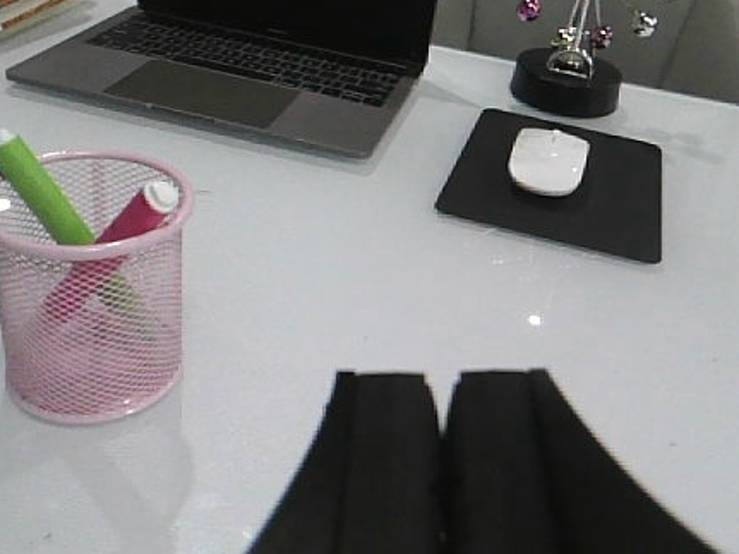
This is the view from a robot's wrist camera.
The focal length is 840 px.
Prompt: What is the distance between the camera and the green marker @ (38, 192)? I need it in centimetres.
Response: It's 39 centimetres away.

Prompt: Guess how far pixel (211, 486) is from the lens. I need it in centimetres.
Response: Somewhere near 39 centimetres.

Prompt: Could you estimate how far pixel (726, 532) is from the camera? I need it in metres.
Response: Estimated at 0.39 metres.

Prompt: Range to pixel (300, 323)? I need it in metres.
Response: The camera is 0.48 metres from pixel (300, 323).

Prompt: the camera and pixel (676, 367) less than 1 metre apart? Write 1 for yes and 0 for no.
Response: 1

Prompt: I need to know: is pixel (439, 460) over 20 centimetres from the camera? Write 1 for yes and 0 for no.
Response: 0

